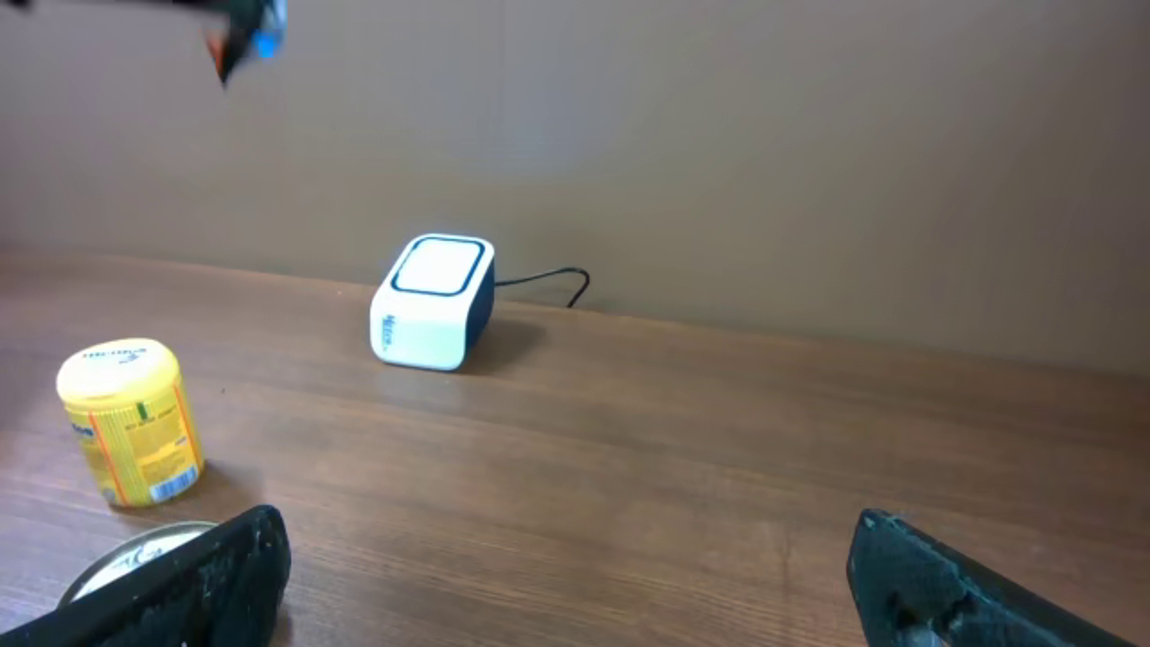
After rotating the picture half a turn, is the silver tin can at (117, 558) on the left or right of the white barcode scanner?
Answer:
right
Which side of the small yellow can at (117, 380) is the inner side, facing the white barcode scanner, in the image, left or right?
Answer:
right
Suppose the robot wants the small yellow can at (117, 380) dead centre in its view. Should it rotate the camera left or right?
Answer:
left
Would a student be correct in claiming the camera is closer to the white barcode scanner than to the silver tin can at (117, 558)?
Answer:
no
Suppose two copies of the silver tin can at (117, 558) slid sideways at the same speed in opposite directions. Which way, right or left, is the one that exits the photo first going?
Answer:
left
